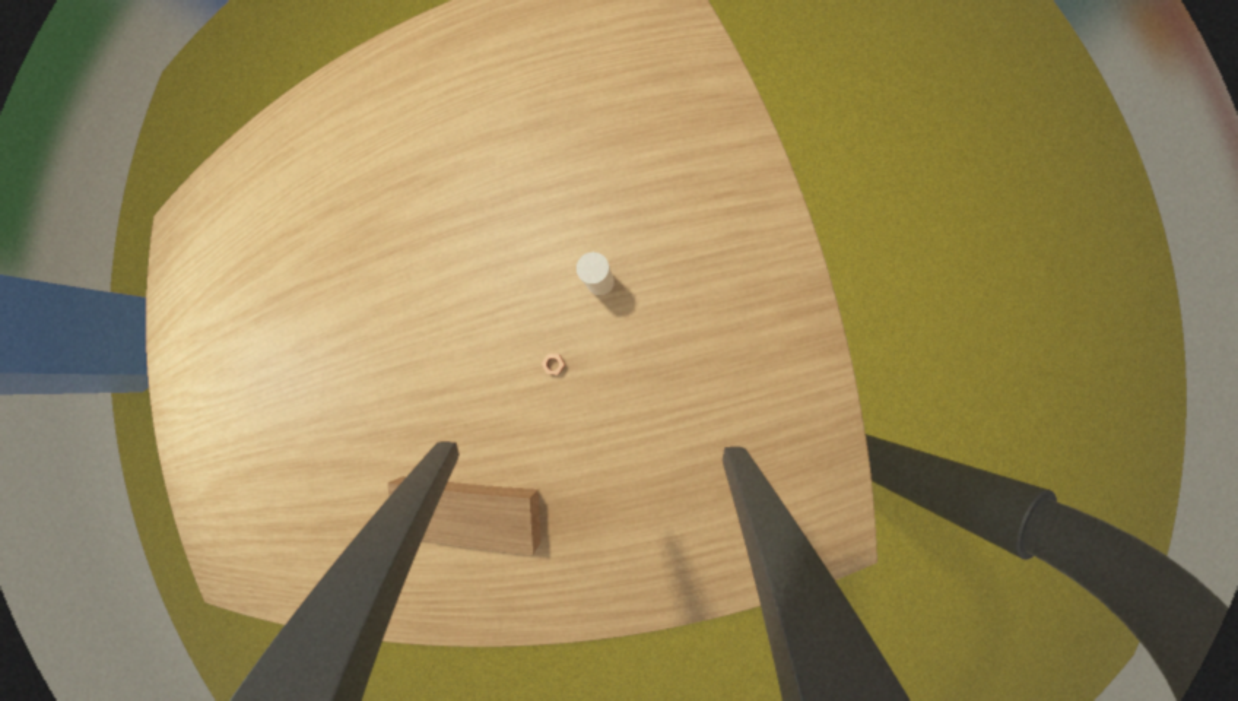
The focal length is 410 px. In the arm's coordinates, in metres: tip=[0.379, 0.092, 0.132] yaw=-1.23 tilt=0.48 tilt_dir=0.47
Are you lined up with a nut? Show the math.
Nut: at (546, 364)
Spot straight below the gripper: (624, 400)
Error right in the image ≈ -0.063 m
Error up in the image ≈ 0.029 m
Image right, in the arm's axes = (cos(yaw), sin(yaw)) = (cos(-1.23), sin(-1.23)) = (0.334, -0.942)
Image up, in the arm's axes = (-sin(yaw), cos(yaw)) = (0.942, 0.334)
Move = error right × image right + error up × image up = -0.063 × (0.334, -0.942) + 0.029 × (0.942, 0.334) = (0.006, 0.069) m
Goal = tip + move = (0.379, 0.092) + (0.006, 0.069) = (0.385, 0.161) m
Distance to move = √(0.006² + 0.069²) = 0.069 m
Lined up (within 0.02 m)? 0.069 ≥ 0.02, so no
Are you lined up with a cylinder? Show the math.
Cylinder: at (596, 273)
Spot straight below the gripper: (624, 400)
Error right in the image ≈ -0.018 m
Error up in the image ≈ 0.093 m
Image right, in the arm's axes = (cos(yaw), sin(yaw)) = (cos(-1.23), sin(-1.23)) = (0.334, -0.942)
Image up, in the arm's axes = (-sin(yaw), cos(yaw)) = (0.942, 0.334)
Move = error right × image right + error up × image up = -0.018 × (0.334, -0.942) + 0.093 × (0.942, 0.334) = (0.082, 0.048) m
Goal = tip + move = (0.379, 0.092) + (0.082, 0.048) = (0.461, 0.140) m
Distance to move = √(0.082² + 0.048²) = 0.095 m
Lined up (within 0.02 m)? 0.095 ≥ 0.02, so no
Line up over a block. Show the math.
Block: at (485, 517)
Spot straight below the gripper: (624, 400)
Error right in the image ≈ -0.114 m
Error up in the image ≈ -0.100 m
Image right, in the arm's axes = (cos(yaw), sin(yaw)) = (cos(-1.23), sin(-1.23)) = (0.334, -0.942)
Image up, in the arm's axes = (-sin(yaw), cos(yaw)) = (0.942, 0.334)
Move = error right × image right + error up × image up = -0.114 × (0.334, -0.942) + (-0.100) × (0.942, 0.334) = (-0.132, 0.074) m
Goal = tip + move = (0.379, 0.092) + (-0.132, 0.074) = (0.247, 0.166) m
Distance to move = √((-0.132)² + 0.074²) = 0.151 m
Lined up before moving (within 0.02 m)? 0.151 ≥ 0.02, so no
